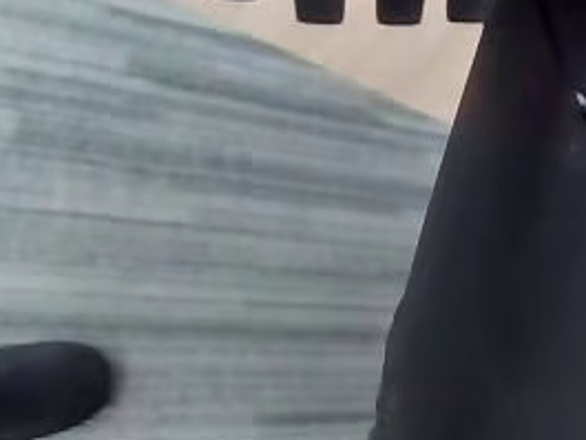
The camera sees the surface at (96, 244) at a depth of 61.2 centimetres.
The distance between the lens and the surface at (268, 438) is 63.0 centimetres.
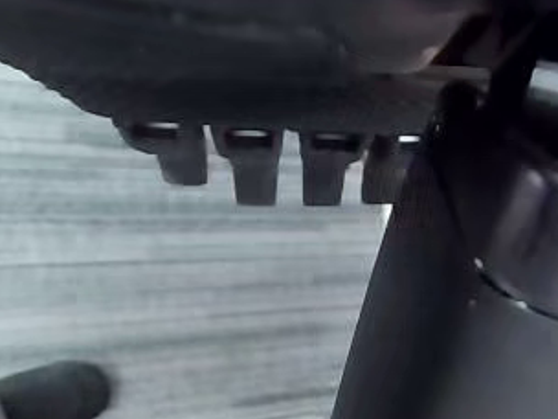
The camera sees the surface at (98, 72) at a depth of 7.2 centimetres.
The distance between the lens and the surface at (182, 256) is 62.4 centimetres.
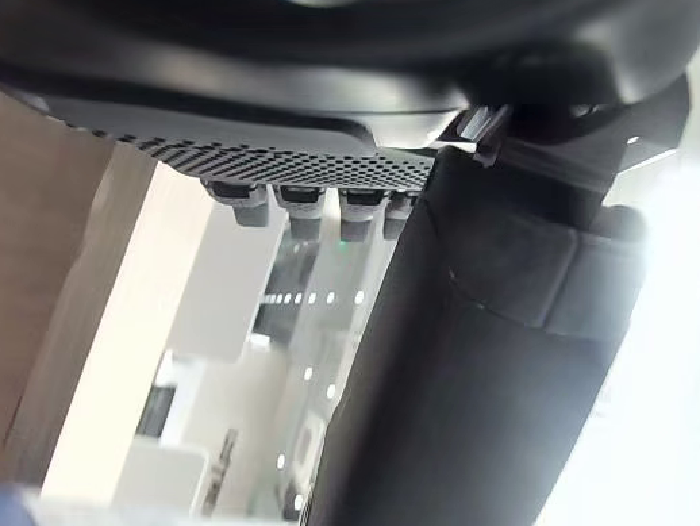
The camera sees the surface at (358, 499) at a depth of 5.7 centimetres.
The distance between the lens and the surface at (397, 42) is 4.1 centimetres.
